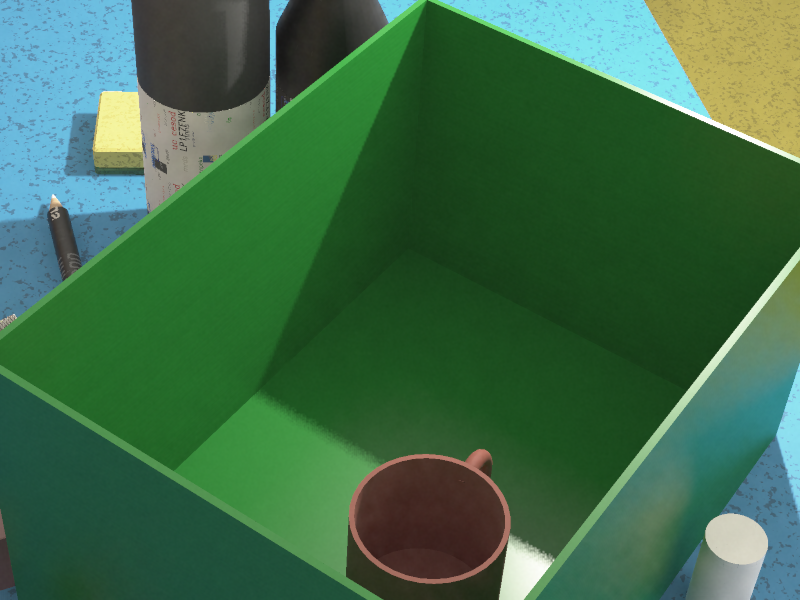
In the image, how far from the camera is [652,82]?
1.358m

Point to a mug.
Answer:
(429, 529)

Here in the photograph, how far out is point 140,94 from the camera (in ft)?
3.527

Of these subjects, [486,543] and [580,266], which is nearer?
[486,543]

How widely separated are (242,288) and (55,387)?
16.6 centimetres

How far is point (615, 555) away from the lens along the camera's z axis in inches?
32.35

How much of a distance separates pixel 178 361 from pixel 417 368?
7.73 inches

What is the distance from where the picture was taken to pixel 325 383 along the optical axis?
3.595 ft

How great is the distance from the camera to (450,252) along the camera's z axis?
3.837ft

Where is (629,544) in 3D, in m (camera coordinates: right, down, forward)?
(0.118, 0.126, 0.839)

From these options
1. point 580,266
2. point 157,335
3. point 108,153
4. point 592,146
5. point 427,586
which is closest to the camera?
point 427,586

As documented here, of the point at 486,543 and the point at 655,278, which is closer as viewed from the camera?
the point at 486,543

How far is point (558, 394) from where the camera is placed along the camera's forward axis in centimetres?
110.0

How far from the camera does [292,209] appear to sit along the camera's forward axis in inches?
39.93

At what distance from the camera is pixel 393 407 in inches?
42.67

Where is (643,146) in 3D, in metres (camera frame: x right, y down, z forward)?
(0.150, -0.095, 1.006)

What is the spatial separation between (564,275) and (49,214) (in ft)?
1.235

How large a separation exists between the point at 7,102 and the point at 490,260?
423 millimetres
